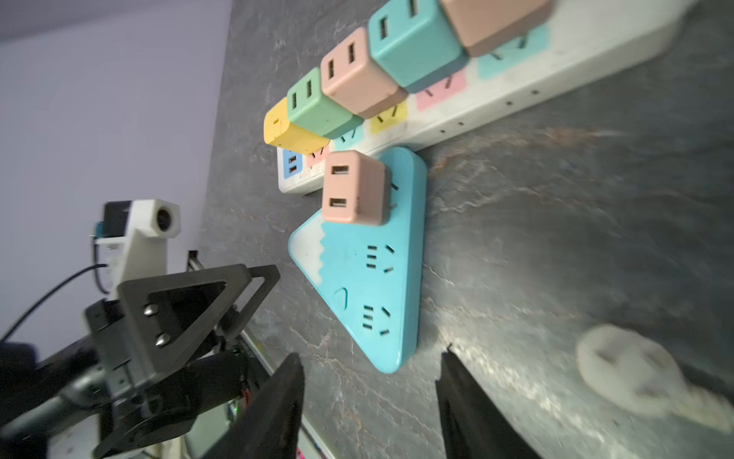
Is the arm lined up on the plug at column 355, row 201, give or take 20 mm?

no

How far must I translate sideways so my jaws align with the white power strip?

right 102 mm

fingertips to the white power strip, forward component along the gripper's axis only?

76 mm

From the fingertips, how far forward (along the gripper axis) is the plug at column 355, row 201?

78 mm

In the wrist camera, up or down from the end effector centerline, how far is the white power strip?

up 106 mm

